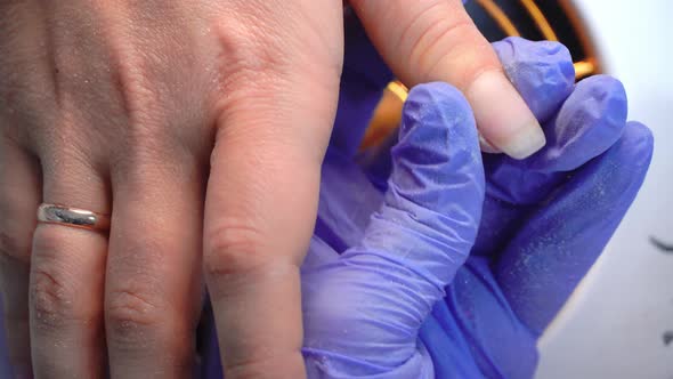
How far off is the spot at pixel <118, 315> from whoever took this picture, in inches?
8.9
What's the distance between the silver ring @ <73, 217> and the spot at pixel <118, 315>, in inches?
1.2
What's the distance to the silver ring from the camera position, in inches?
9.3
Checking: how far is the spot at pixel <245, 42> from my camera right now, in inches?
9.0
